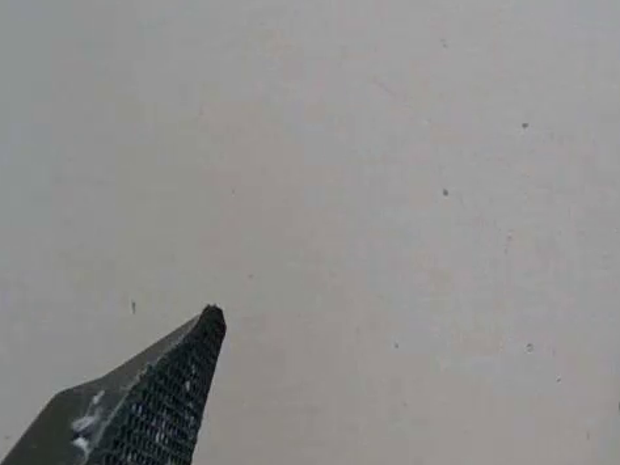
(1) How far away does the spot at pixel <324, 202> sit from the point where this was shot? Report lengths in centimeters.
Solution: Around 51.1 centimeters.
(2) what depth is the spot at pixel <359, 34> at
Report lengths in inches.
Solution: It's roughly 19.3 inches from the lens.
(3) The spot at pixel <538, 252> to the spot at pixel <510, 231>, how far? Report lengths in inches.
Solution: Just about 1.0 inches.
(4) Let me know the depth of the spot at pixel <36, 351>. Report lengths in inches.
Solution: The depth is 22.7 inches.
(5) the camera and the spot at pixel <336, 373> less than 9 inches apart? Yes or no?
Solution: No
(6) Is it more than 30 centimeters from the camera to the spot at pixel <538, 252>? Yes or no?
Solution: Yes
